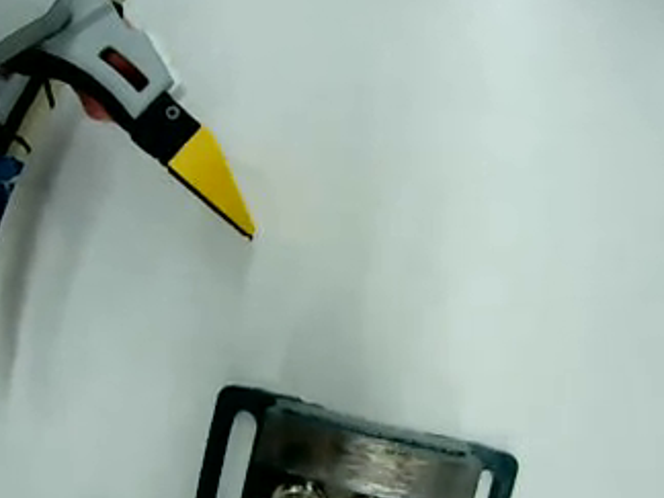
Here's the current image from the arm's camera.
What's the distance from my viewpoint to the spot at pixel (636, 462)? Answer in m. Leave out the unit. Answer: 0.161
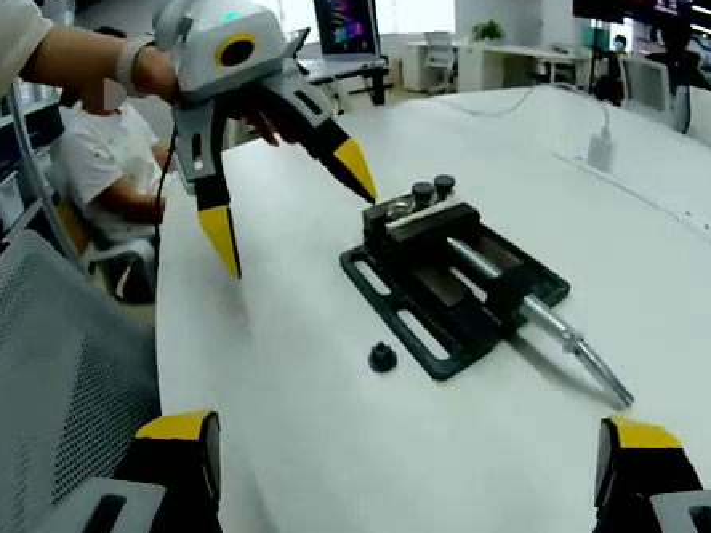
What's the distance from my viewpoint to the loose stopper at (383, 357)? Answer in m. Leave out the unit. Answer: 0.208
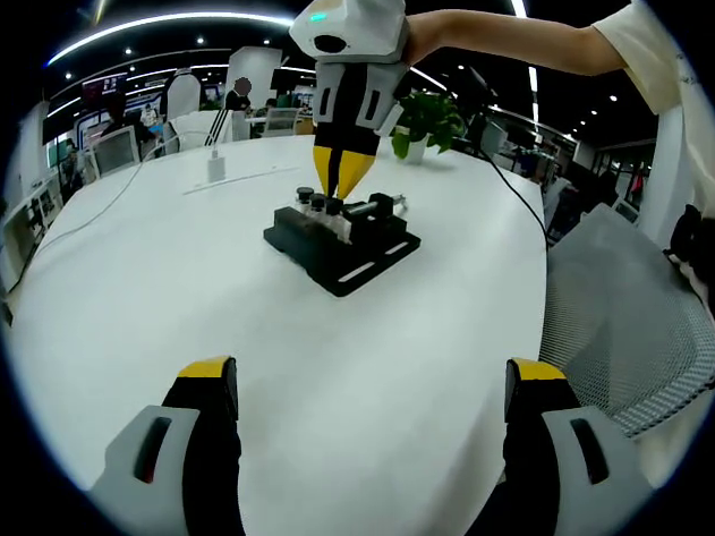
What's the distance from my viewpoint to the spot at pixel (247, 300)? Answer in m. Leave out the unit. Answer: 0.189
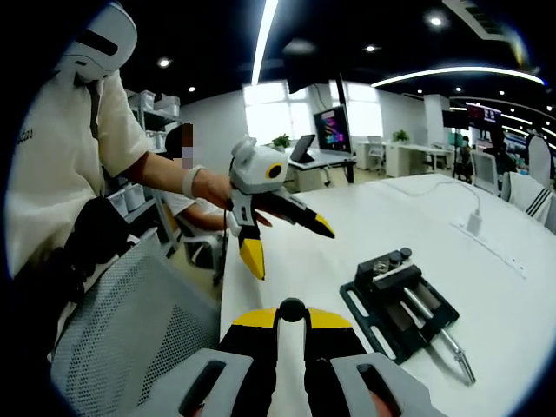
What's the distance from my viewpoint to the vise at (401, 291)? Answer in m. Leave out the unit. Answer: 0.196
